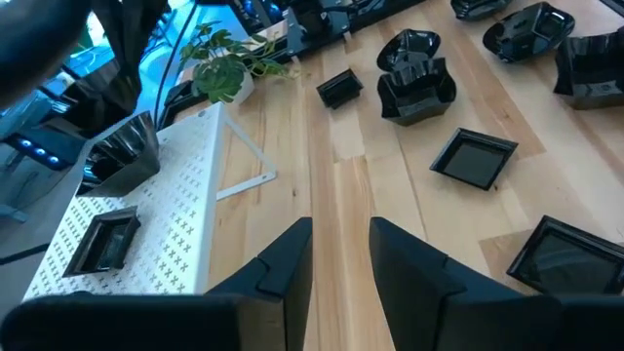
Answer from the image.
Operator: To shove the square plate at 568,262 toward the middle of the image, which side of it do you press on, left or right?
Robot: Right.
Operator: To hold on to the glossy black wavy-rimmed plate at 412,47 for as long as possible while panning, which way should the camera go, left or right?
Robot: Right.
